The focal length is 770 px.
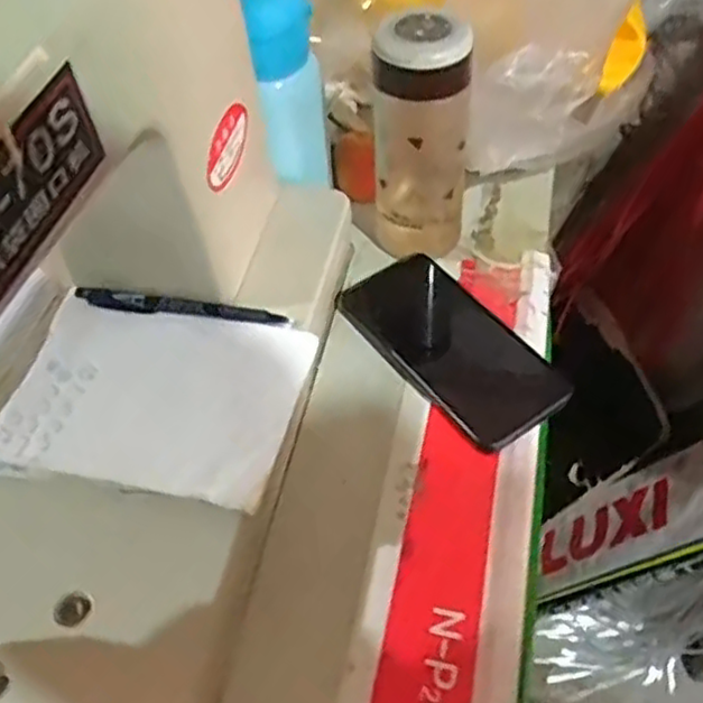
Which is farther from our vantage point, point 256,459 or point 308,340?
point 308,340

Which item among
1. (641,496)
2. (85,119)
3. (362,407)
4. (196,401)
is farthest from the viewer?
(641,496)

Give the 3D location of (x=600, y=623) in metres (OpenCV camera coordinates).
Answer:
(0.356, 0.390, 1.094)

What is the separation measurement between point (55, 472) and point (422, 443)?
216 millimetres

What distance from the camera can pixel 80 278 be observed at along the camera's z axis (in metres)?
0.495

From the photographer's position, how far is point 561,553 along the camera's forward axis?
3.384 feet

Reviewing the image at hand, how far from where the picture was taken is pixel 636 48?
2.200 ft

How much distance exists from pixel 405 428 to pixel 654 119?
0.742 metres

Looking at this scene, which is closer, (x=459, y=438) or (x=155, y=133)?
(x=155, y=133)

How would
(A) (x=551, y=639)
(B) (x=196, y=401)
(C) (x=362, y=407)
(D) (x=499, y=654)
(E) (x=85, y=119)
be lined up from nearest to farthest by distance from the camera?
1. (E) (x=85, y=119)
2. (D) (x=499, y=654)
3. (B) (x=196, y=401)
4. (C) (x=362, y=407)
5. (A) (x=551, y=639)

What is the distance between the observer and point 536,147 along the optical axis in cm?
57.2

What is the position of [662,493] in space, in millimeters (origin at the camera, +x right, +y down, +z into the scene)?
(374, 172, 922)

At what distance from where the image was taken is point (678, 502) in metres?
0.901

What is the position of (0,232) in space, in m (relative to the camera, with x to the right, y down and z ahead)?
(-0.126, -0.043, 0.281)

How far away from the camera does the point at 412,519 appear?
1.497 ft

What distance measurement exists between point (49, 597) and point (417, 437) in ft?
0.755

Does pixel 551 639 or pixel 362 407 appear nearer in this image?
pixel 362 407

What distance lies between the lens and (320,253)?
55.8cm

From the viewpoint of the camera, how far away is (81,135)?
0.321m

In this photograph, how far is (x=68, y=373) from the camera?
46.5 centimetres

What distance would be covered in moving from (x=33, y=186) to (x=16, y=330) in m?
0.207

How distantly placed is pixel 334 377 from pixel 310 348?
0.050m

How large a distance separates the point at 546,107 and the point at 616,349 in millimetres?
573
